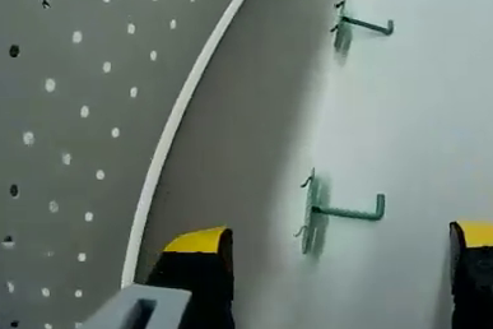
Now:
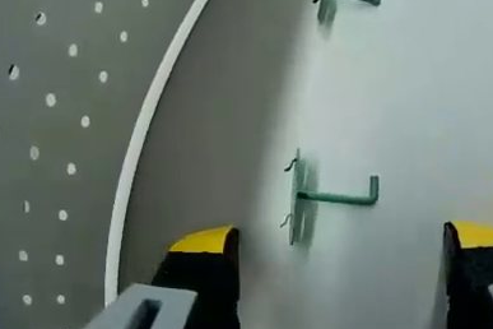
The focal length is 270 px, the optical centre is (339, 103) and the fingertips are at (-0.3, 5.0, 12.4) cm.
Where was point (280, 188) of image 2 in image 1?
[295, 202]
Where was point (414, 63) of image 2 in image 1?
[423, 89]
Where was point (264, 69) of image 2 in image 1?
[282, 94]
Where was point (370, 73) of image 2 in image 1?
[381, 99]
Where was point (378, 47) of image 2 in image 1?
[390, 75]
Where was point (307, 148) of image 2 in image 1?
[321, 167]
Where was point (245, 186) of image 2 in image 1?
[262, 200]
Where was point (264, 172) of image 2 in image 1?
[280, 188]
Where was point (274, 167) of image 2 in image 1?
[290, 184]
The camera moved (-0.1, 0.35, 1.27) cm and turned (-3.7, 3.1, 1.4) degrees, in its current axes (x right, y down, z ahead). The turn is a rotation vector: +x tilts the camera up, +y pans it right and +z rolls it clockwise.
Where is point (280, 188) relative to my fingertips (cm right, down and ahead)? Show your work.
In image 1: (295, 202)
Lens distortion: small
With the camera's turn undone = (295, 202) rotated by (3.7, -3.1, -1.4) degrees = (283, 185)
Shift in x = 283 - 280 = 3 px, too small to triangulate
Depth ≈ 13.0 cm
Right of the camera ≈ -3.0 cm
Down from the camera ≈ 4.3 cm
Offset = (right, down, depth) - fingertips = (-3.0, 4.3, 13.0) - (-0.3, 5.0, 12.4) = (-2.7, -0.7, 0.6) cm
Is that point where the fingertips would close? maybe
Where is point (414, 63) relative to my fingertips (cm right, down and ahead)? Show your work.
In image 1: (423, 89)
Lens distortion: small
With the camera's turn undone = (423, 89) rotated by (3.7, -3.1, -1.4) degrees = (407, 70)
Shift in x = 407 - 414 = -7 px, too small to triangulate
Depth ≈ 16.0 cm
Right of the camera ≈ 4.6 cm
Down from the camera ≈ -2.5 cm
Offset = (right, down, depth) - fingertips = (4.6, -2.5, 16.0) - (-0.3, 5.0, 12.4) = (4.9, -7.5, 3.6) cm
Is that point where the fingertips would close? no
